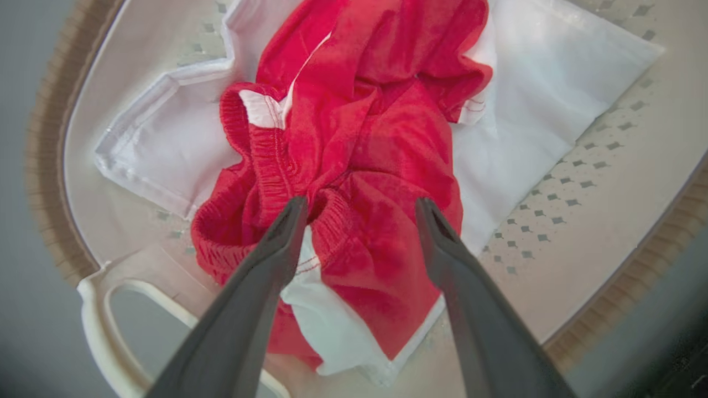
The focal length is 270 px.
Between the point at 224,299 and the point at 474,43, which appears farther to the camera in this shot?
the point at 474,43

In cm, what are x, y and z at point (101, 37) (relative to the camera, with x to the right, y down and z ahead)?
(-11.0, -6.6, 10.9)

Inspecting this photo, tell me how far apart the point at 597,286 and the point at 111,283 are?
0.690ft

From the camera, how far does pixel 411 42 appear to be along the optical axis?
0.556ft

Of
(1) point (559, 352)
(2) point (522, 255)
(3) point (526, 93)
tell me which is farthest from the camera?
(3) point (526, 93)

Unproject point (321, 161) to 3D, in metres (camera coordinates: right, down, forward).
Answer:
(-0.018, -0.016, 0.148)

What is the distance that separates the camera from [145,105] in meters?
0.136

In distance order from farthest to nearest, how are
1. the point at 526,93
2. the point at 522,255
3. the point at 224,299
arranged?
the point at 526,93
the point at 522,255
the point at 224,299

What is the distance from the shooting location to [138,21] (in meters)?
0.117

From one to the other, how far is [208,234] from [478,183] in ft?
0.567

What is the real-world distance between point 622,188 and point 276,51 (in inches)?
8.19

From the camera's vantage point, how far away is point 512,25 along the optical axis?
0.566 ft

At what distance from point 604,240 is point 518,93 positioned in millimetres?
107

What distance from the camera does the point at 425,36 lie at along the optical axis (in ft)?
0.545

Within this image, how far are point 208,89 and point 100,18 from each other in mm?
59

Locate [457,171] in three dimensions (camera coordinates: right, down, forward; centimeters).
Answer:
(7.4, -1.3, 19.6)

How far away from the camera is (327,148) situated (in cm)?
15.2

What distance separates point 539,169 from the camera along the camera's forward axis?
0.178 m

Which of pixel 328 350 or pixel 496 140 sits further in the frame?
pixel 496 140

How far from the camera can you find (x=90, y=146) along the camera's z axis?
4.75 inches

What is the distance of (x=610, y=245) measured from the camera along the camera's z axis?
115 millimetres

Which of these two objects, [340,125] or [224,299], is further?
[340,125]

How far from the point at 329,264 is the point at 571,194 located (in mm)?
137
